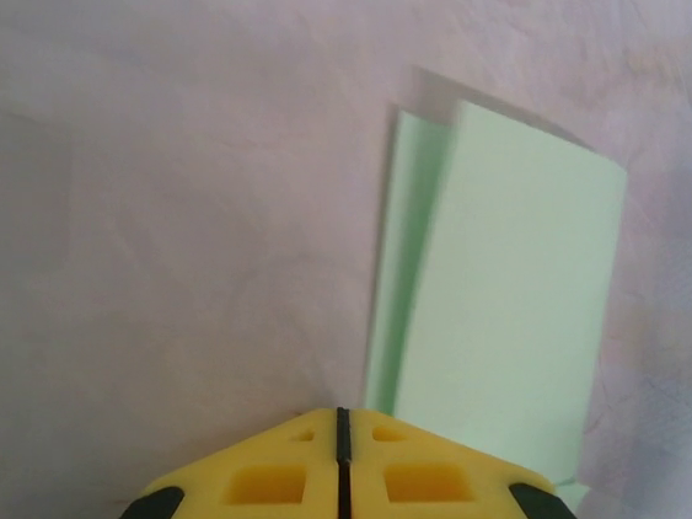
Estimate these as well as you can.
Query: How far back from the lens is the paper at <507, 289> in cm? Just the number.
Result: 12.9
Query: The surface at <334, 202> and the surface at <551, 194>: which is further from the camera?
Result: surface at <551, 194>
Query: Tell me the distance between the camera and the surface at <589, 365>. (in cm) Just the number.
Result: 16.5
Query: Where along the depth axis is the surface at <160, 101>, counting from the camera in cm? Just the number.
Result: 6.9
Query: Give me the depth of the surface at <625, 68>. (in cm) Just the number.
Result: 15.9
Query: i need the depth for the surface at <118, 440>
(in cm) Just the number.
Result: 7.0
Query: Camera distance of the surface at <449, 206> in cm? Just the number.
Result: 11.0
